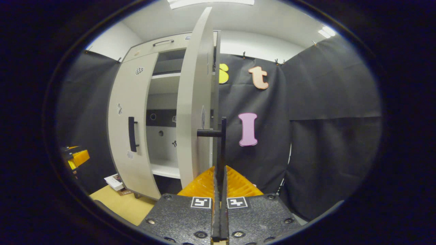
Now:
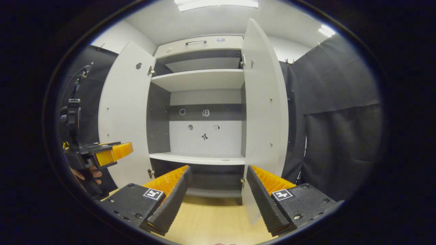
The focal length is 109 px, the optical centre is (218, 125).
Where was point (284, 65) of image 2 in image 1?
[273, 65]
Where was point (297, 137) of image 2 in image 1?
[281, 145]
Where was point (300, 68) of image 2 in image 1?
[291, 70]
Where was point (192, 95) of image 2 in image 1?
[163, 99]
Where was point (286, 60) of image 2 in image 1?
[276, 60]
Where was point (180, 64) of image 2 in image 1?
hidden
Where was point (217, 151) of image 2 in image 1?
hidden
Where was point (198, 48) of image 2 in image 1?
[164, 49]
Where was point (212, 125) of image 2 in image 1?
hidden
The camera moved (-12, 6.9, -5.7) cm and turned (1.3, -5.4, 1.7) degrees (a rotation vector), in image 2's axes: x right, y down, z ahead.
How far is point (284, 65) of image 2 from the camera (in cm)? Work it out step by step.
Same point in image 1: (273, 65)
Lens distortion: too large to triangulate
Estimated depth ≈ 92.2 cm
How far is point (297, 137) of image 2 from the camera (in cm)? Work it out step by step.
Same point in image 1: (281, 145)
Lens distortion: too large to triangulate
Estimated depth ≈ 87.9 cm
